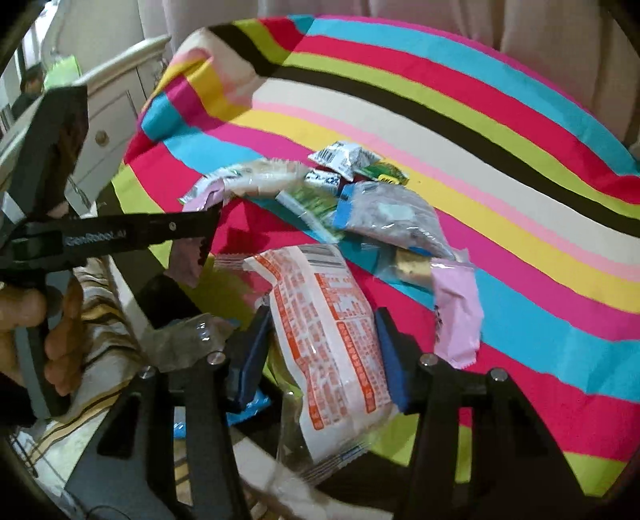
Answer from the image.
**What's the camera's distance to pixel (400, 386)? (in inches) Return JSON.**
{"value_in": 2.7}

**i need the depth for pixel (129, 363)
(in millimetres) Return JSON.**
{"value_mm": 149}

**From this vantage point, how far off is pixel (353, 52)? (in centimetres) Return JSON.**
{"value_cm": 34.5}

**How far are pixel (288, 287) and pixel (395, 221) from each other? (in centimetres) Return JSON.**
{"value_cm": 11.5}

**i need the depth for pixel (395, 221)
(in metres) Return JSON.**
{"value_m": 0.189}

